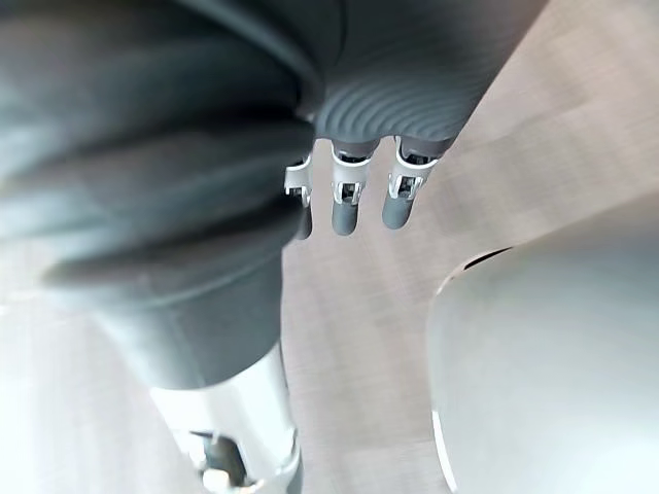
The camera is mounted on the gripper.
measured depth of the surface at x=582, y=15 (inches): 21.1
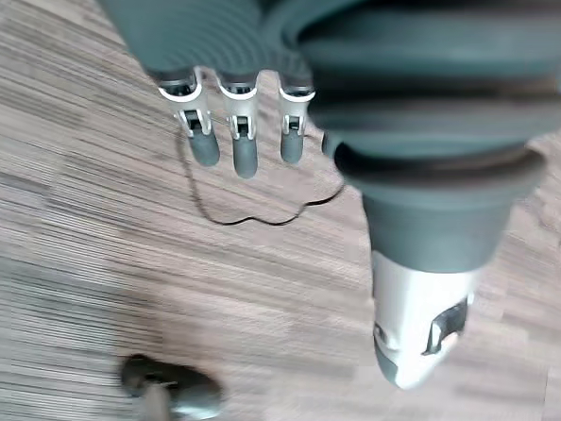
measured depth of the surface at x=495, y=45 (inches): 1.8
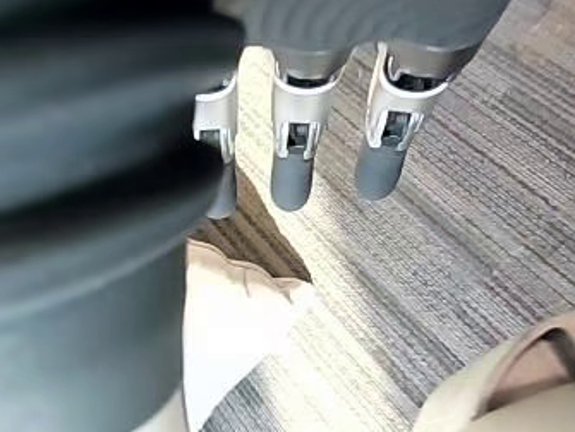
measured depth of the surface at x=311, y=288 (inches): 23.2
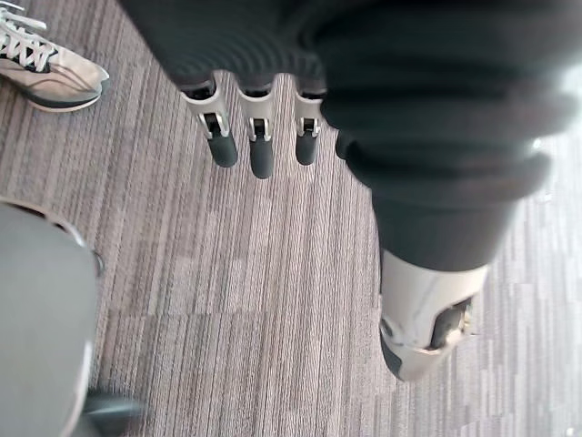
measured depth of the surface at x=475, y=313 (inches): 40.1
